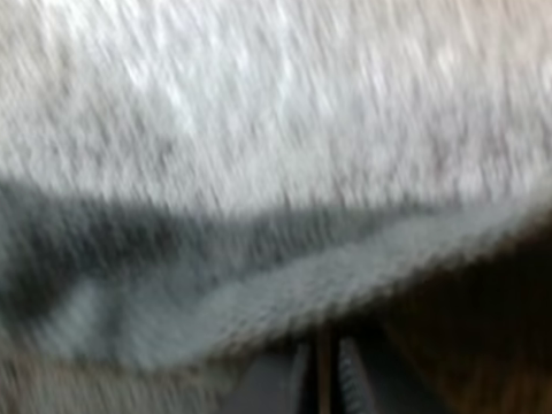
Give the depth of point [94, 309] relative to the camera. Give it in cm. About 15.2 cm
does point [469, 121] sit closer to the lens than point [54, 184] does Yep
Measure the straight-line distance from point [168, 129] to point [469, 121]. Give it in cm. About 6.2 cm
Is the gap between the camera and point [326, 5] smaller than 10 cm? Nope
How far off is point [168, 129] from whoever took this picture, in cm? About 14.8 cm
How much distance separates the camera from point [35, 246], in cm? About 15.6 cm
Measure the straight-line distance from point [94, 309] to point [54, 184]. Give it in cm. About 2.9 cm
